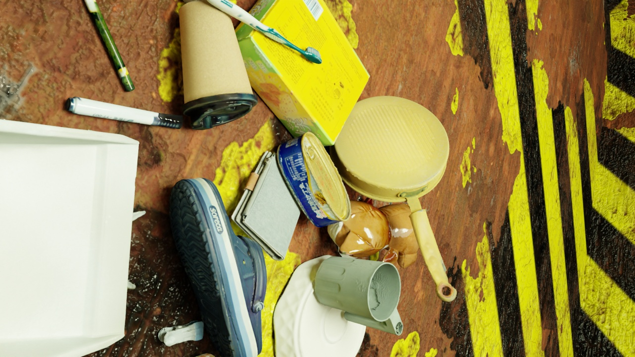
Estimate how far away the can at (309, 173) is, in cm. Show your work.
Endpoints: (292, 138), (336, 222)
True size ≈ 14.2 cm
Apparent size = √((336 - 292)² + (222 - 138)²) = 95 px
Focal length ≈ 460 px
Depth = focal length · true size / apparent size = 460 · 14.2 / 95 = 68.8 cm
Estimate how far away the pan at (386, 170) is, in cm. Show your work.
Endpoints: (333, 145), (456, 297)
True size ≈ 31.4 cm
Apparent size = √((456 - 333)² + (297 - 145)²) = 196 px
Depth = focal length · true size / apparent size = 460 · 31.4 / 196 = 73.7 cm
